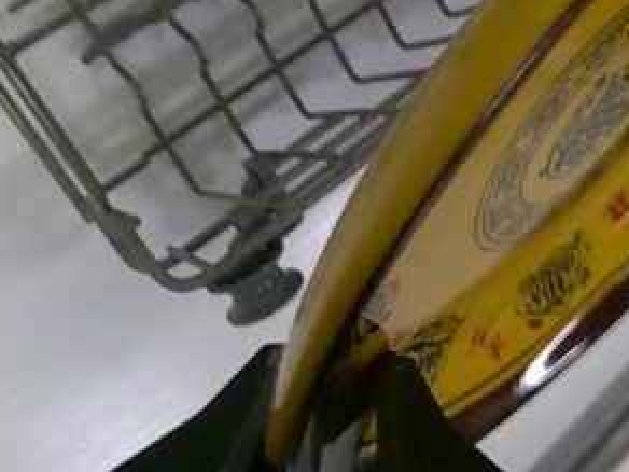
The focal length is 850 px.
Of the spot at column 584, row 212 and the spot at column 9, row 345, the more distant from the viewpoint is the spot at column 9, row 345.
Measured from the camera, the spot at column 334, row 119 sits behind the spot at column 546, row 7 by 273 mm.
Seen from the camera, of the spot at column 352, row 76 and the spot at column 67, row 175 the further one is the spot at column 352, row 76.
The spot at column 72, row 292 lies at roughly 338 mm from the camera.
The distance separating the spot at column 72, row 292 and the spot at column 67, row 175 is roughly 47 mm.
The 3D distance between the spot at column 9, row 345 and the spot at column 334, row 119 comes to 159 mm.
